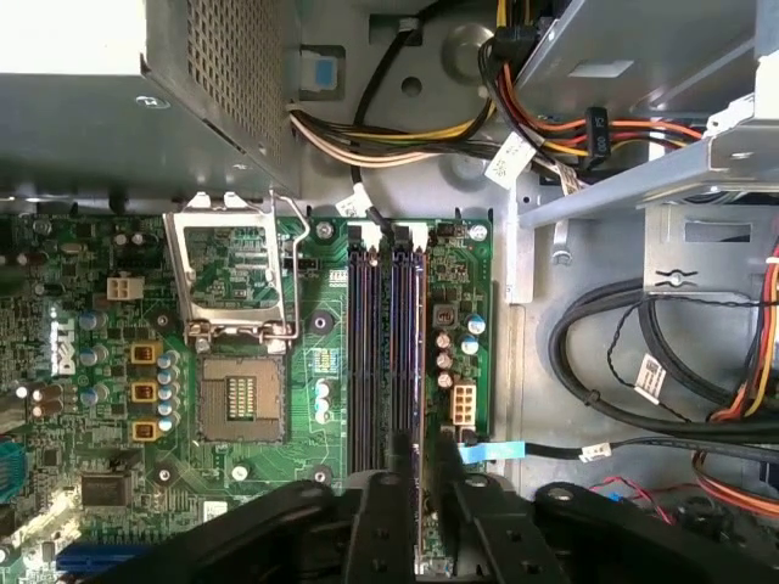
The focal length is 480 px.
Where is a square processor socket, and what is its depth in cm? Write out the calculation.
Position in the image: (241, 389)
Edge pixels: (200, 400), (284, 400)
Apparent size = 284 - 200 = 84 px
True size: about 4.0 cm
Distance from the camera = focal length * true size / apparent size = 480 * 4.0 / 84 = 22.9 cm
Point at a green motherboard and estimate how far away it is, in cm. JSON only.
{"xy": [144, 432], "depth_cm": 22.5}
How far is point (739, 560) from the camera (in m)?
0.078
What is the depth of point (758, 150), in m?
0.099
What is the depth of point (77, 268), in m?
0.226
